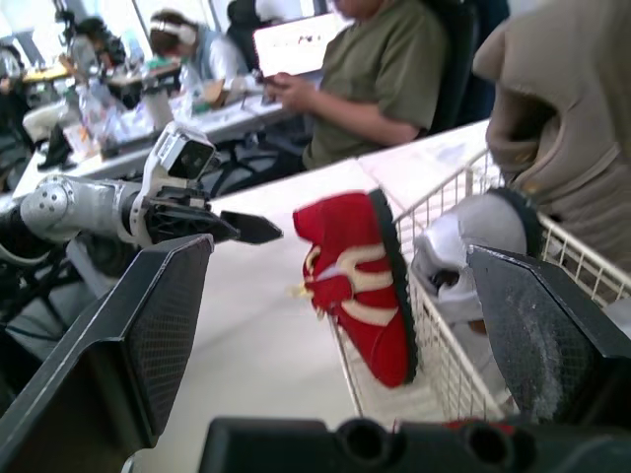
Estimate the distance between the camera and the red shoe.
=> 254 millimeters.
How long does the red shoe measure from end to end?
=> 125 millimeters.
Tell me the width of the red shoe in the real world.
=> 65 millimeters.
